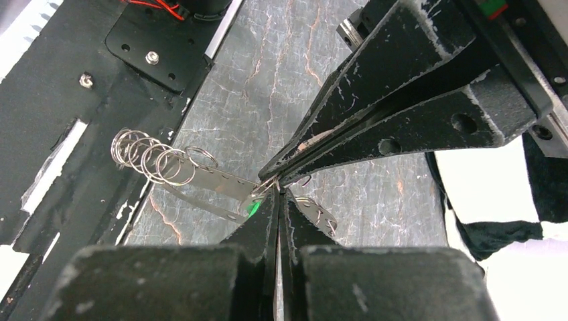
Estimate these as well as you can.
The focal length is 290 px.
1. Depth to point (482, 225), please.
48.4 cm
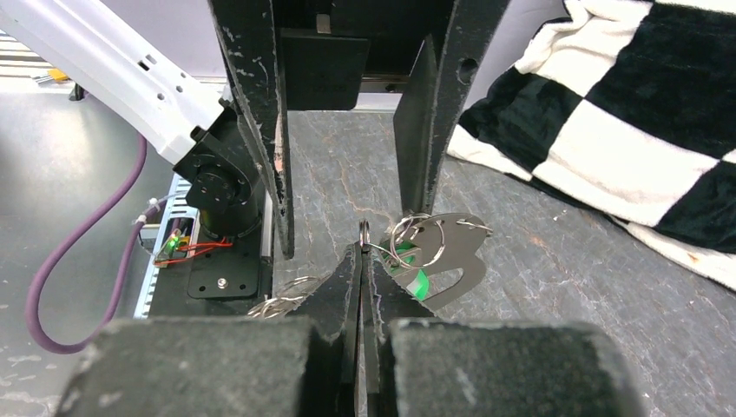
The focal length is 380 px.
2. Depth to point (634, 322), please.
42.3 cm
